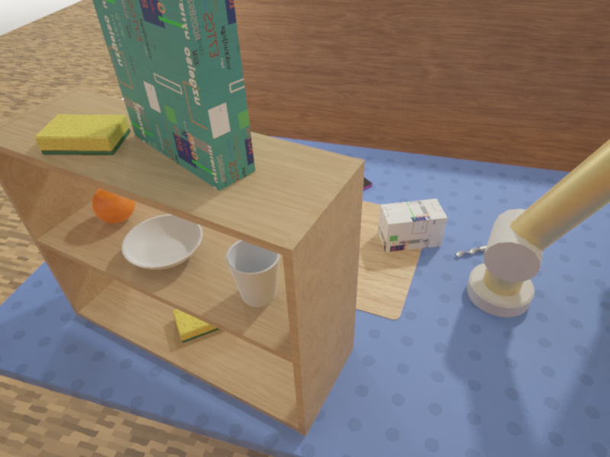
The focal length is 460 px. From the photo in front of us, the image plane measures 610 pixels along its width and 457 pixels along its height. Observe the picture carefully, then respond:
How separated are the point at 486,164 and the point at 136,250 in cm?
94.9

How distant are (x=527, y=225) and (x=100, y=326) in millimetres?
790

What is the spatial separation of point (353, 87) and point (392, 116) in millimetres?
150

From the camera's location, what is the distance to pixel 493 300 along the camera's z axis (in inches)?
33.18

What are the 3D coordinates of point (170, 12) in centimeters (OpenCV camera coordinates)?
(-12.1, -19.4, 40.8)

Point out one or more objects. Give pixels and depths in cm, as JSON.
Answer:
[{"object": "box", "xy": [411, 225], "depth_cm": 95.1}, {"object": "sponge", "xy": [83, 135], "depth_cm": 57.5}, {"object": "cup", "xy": [258, 282], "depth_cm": 59.2}, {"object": "bowl", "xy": [162, 242], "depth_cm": 73.8}]

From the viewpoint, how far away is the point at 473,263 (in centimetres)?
96.3

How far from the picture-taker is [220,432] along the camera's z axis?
71.0cm

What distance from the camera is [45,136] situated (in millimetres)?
576

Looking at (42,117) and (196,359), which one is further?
(196,359)

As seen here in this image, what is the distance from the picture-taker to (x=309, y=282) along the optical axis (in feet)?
1.671

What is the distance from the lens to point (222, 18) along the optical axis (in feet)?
1.384

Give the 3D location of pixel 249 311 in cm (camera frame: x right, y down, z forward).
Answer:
(-7.6, 11.4, 63.0)

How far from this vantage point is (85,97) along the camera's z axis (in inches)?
28.52

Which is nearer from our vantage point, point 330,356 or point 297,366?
point 297,366

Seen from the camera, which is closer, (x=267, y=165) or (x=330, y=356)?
(x=267, y=165)

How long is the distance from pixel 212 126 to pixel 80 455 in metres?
1.474

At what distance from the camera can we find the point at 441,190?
1.160 m
